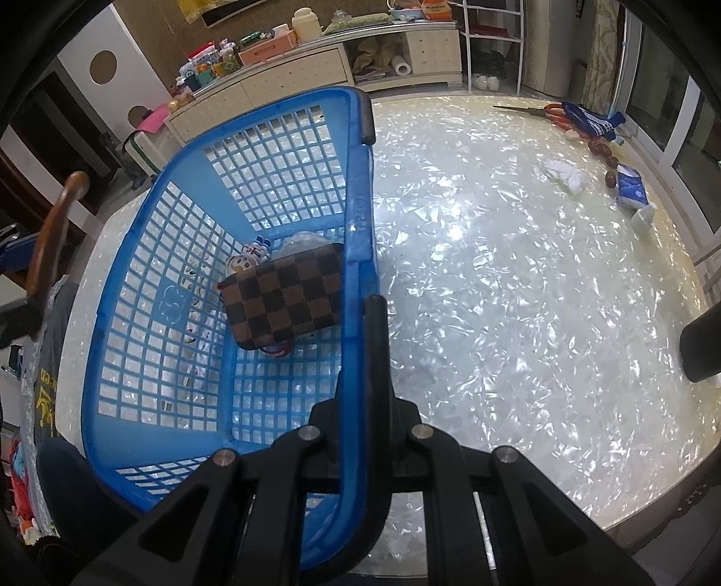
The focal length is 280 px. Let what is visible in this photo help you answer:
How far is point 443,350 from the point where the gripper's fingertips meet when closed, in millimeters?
99

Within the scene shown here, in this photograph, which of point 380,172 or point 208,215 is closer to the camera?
point 208,215

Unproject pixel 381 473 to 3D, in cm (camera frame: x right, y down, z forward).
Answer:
(0.4, 4.1, 6.0)

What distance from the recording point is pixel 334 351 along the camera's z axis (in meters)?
0.22

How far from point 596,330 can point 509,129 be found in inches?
11.73

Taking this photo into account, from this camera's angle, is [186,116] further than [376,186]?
Yes

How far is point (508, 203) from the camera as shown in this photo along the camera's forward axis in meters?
0.25

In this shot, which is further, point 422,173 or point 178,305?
point 422,173

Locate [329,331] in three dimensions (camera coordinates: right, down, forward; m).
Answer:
(-0.027, 0.019, 0.223)

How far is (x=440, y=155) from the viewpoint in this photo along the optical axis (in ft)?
0.96

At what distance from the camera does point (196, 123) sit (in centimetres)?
119.0

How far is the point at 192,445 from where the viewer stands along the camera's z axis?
15.9 centimetres

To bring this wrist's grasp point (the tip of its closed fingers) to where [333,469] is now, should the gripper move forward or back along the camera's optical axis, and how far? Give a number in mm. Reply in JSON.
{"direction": "back", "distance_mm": 64}

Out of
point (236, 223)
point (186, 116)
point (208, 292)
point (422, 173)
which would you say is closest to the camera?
point (208, 292)

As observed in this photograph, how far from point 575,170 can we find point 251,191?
14.61 inches

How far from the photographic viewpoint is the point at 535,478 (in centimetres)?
5.1

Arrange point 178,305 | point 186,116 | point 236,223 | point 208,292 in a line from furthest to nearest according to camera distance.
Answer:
point 186,116 → point 236,223 → point 208,292 → point 178,305

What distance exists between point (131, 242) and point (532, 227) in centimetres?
34.3

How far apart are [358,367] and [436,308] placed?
160mm

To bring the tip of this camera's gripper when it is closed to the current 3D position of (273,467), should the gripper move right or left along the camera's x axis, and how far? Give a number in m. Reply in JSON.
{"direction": "left", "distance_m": 0.025}

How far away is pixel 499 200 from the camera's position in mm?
250

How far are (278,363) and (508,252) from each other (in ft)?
0.74

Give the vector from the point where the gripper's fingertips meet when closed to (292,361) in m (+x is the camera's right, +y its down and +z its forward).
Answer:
(-0.059, 0.008, 0.091)

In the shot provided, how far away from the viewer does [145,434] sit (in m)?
0.12

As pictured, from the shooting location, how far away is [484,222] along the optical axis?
0.24 meters

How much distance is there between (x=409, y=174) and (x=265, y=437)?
30.3 cm

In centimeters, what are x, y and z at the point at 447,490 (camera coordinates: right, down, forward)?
(2.0, 4.3, 5.3)
